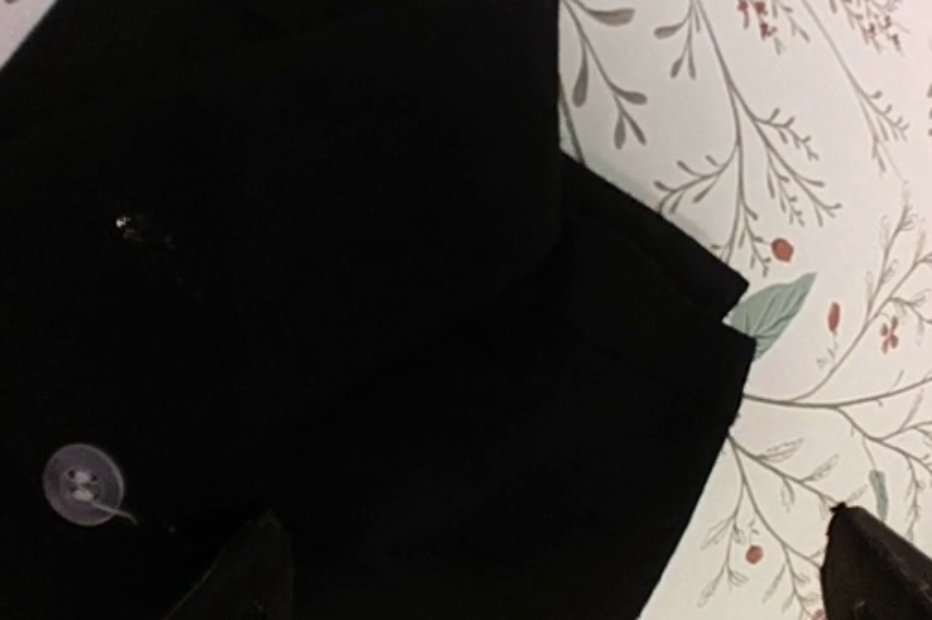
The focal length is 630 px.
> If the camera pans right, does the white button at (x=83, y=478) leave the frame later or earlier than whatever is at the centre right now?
Earlier.
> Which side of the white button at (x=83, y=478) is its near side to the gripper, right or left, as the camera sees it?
Right.
